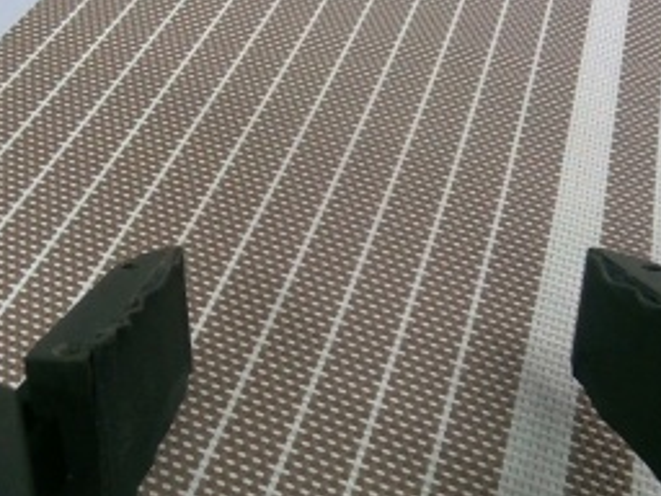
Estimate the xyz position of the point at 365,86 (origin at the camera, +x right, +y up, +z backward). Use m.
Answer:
(0.009, 0.043, -0.149)

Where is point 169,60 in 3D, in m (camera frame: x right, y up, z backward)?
(-0.043, 0.050, -0.151)

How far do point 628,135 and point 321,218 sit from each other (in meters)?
0.085

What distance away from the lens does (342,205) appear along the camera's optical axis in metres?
0.130

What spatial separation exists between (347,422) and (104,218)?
6.9 cm

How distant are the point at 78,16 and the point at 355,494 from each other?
0.146m

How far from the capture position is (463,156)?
13.9cm

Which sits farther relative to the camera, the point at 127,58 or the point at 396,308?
the point at 127,58

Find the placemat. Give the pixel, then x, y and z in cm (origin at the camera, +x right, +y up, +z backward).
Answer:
(393, 135), at (1.6, 2.8, -14.1)

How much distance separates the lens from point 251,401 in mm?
105

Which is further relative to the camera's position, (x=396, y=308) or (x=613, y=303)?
(x=396, y=308)

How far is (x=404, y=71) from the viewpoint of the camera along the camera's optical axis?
15.3cm

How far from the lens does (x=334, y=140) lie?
139mm

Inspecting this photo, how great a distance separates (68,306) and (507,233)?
95mm

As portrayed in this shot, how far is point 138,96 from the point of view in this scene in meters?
0.143

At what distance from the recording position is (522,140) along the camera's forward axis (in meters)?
0.142

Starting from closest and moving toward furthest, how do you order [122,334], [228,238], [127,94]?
[122,334]
[228,238]
[127,94]

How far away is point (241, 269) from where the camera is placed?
0.120 meters
